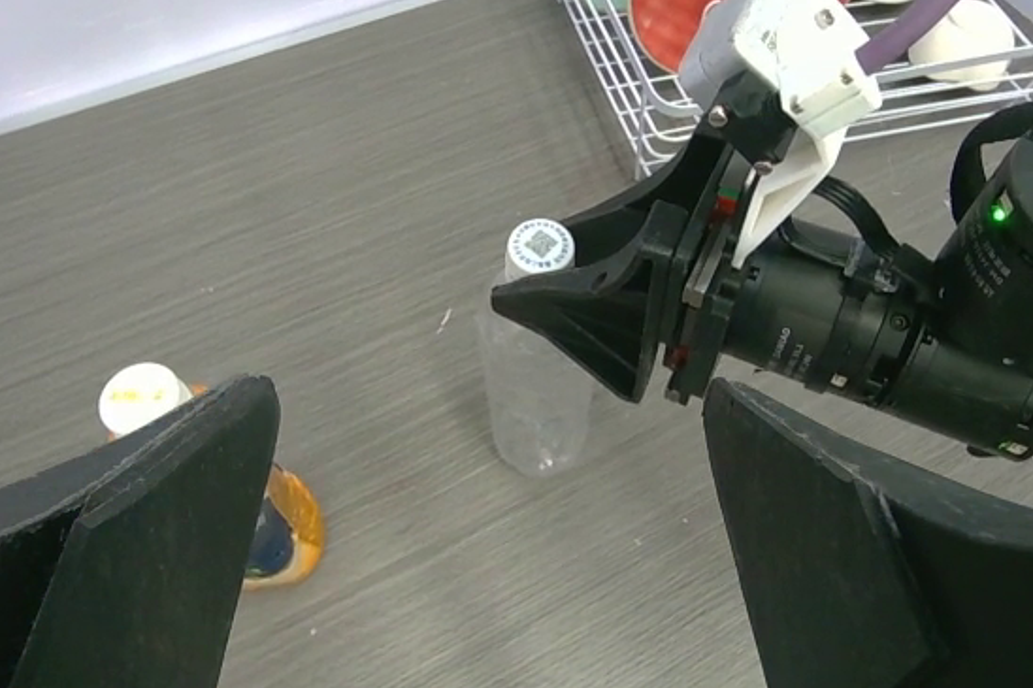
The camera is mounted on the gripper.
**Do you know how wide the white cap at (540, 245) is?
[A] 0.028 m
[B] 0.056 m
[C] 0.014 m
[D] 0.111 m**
A

